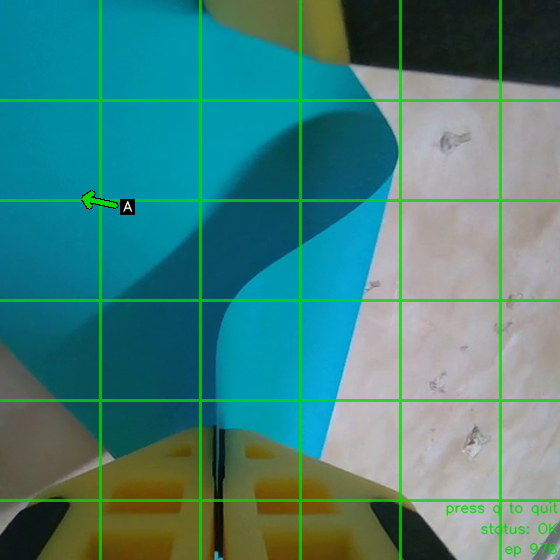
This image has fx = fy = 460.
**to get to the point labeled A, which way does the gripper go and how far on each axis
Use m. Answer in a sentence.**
The hand-frame displacement from the fingertips to the point labeled A is 0.024 m to the left, 0.050 m up and 0.011 m forward.

